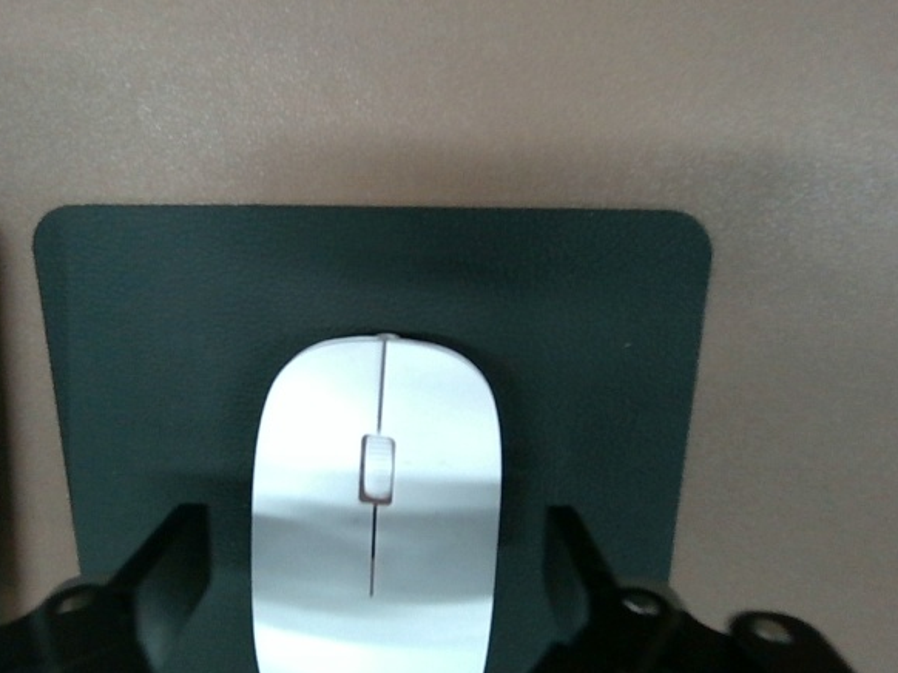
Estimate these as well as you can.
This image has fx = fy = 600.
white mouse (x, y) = (x=374, y=510)
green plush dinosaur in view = no
